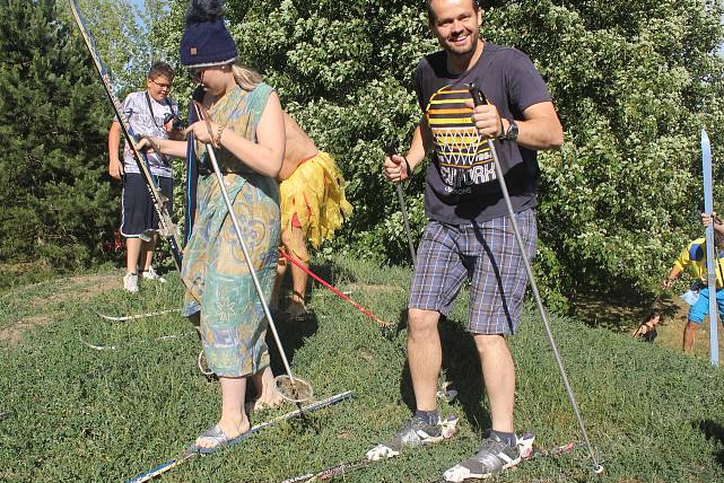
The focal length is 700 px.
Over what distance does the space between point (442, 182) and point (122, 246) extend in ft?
31.1

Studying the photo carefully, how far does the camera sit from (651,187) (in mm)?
10816

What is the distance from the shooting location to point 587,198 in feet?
33.5

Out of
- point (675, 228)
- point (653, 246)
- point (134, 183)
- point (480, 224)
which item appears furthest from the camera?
point (675, 228)

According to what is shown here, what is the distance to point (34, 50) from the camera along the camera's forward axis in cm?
1085

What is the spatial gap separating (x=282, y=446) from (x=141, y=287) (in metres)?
3.97

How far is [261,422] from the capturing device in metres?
4.10

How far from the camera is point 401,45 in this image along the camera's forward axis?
1038 centimetres

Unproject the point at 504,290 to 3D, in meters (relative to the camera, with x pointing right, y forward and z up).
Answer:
(0.71, 3.50, -0.24)

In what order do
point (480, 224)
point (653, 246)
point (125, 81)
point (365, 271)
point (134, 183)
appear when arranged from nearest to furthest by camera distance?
point (480, 224) < point (134, 183) < point (365, 271) < point (653, 246) < point (125, 81)

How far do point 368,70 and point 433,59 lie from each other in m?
7.55

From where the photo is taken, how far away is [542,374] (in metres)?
4.93

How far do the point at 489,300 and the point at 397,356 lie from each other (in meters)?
1.90

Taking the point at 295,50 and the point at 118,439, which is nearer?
the point at 118,439

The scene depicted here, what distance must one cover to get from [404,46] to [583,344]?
5.53 metres

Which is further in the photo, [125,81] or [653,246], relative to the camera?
[125,81]

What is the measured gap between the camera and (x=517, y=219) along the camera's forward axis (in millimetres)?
3575

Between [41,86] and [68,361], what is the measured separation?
725 cm

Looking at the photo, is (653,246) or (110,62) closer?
(653,246)

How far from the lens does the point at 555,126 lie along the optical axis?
324 cm

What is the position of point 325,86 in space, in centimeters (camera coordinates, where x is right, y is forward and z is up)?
(-57, 1110, 245)

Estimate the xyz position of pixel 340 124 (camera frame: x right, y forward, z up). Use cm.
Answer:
(-33, 1067, 178)

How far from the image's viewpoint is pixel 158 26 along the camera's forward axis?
13775 mm
